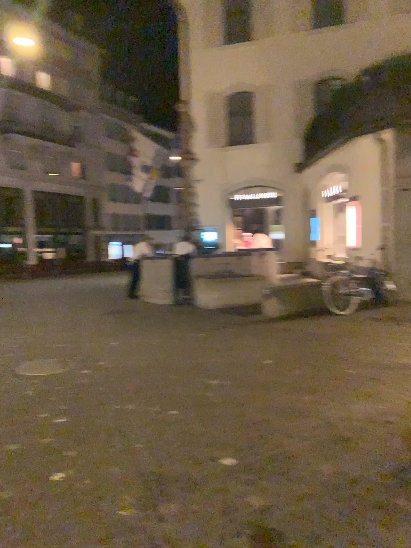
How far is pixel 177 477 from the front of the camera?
297 centimetres

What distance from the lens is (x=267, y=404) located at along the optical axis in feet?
13.2

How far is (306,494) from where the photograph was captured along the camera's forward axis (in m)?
2.68

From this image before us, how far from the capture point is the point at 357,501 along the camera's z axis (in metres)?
2.58

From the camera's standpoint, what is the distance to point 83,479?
299cm

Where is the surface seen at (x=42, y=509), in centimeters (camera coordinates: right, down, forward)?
(-95, 142, 267)

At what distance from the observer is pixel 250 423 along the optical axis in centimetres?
367

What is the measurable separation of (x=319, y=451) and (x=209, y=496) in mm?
878

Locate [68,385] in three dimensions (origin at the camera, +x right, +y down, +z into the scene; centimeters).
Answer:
(-147, 126, 490)

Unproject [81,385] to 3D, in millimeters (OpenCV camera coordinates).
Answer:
(-1323, 1259, 4883)

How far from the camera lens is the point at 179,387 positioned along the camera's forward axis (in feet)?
15.2

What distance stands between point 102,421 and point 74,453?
579mm

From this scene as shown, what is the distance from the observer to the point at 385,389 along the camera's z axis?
13.5 feet

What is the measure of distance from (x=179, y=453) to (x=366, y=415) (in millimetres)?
1532

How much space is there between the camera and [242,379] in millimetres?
4695
